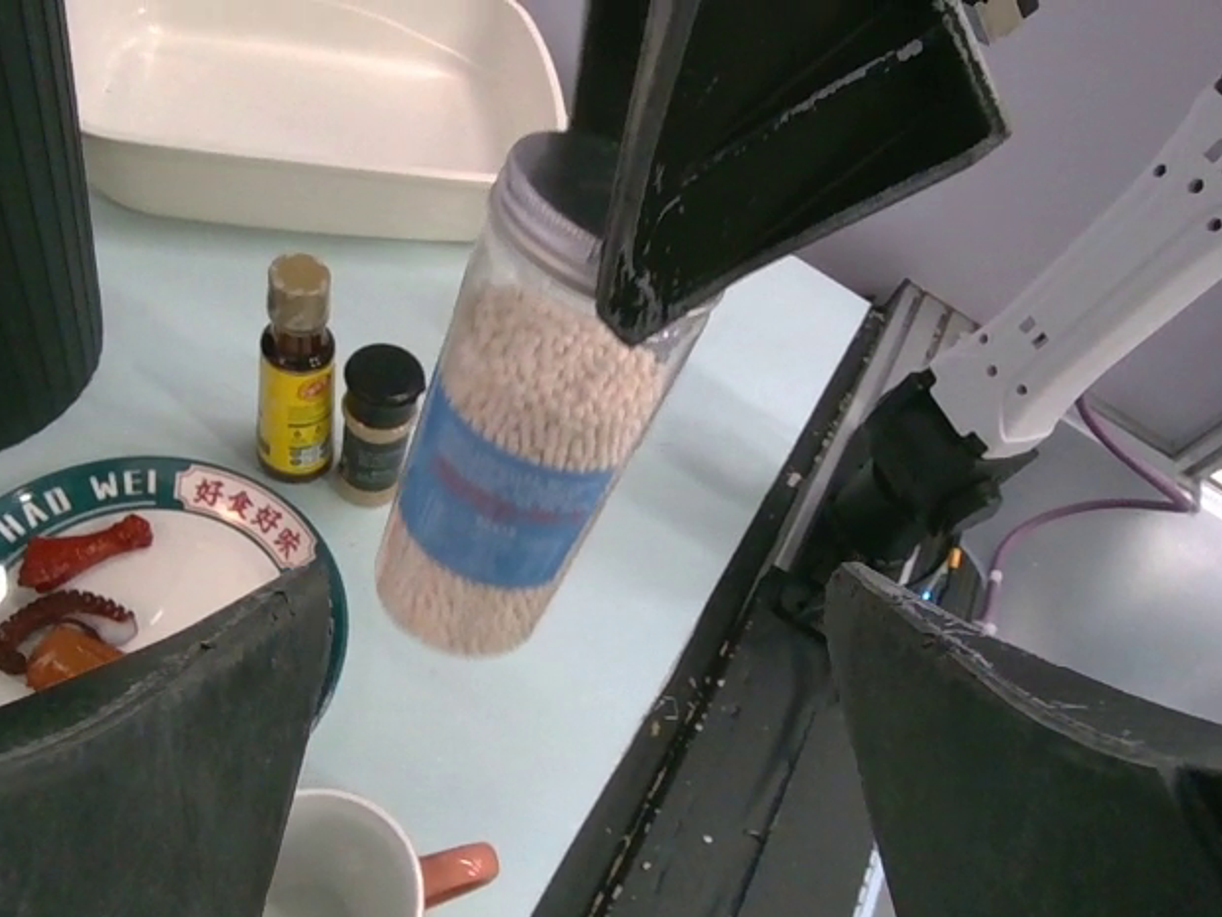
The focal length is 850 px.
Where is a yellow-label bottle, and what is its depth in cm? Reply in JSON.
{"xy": [298, 344], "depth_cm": 41.2}
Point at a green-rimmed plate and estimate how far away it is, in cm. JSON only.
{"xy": [233, 533], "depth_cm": 46.4}
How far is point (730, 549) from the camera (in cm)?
57.0
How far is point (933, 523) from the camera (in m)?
0.506
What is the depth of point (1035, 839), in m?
0.080
